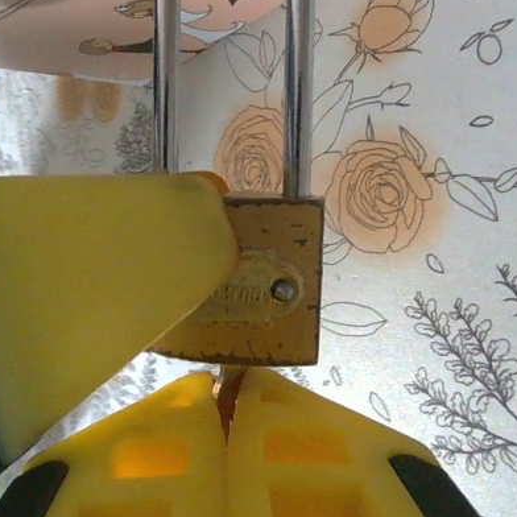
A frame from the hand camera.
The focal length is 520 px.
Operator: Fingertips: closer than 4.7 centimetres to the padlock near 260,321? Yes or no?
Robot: Yes.
